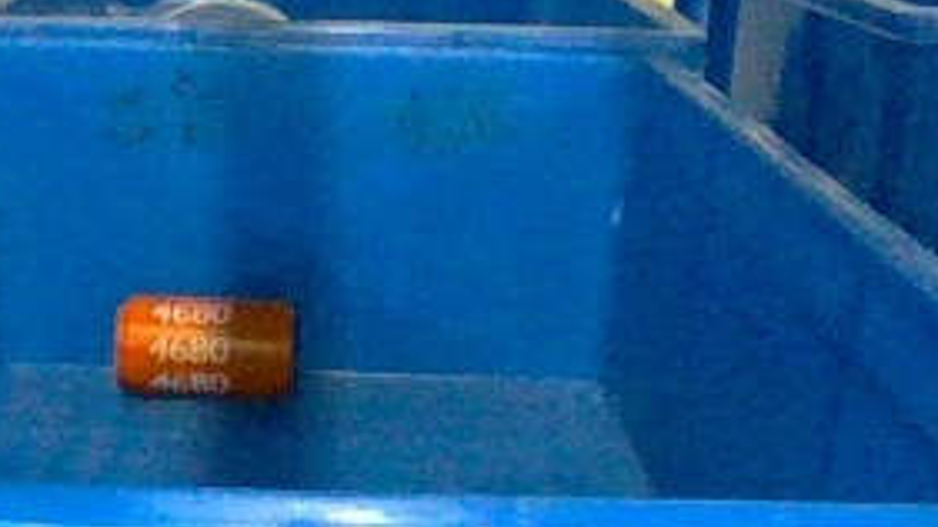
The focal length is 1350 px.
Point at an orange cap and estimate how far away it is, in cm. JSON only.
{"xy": [178, 345], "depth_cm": 60.1}
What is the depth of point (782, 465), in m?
0.394
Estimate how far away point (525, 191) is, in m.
0.615
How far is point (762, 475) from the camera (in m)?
0.414
